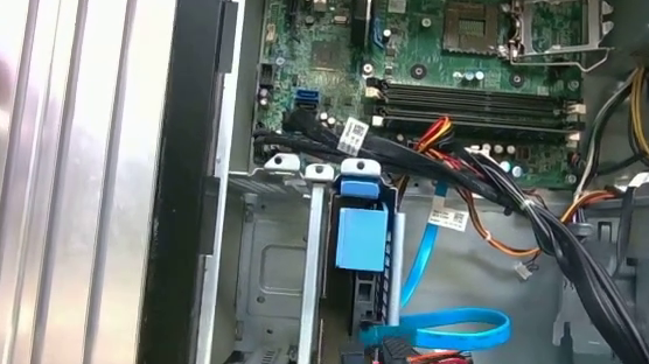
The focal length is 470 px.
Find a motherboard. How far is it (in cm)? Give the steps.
Location: (393, 28)
Edge pixels: (266, 17), (582, 43)
Span in the image = sqrt((582 - 266)^2 + (43 - 17)^2) = 317 px
Actual span: about 23.8 cm
Distance from the camera = focal length * actual span / span in the image = 470 * 23.8 / 317 = 35.3 cm
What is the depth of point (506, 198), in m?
0.288
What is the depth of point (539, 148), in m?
0.348
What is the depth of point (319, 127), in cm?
28.8
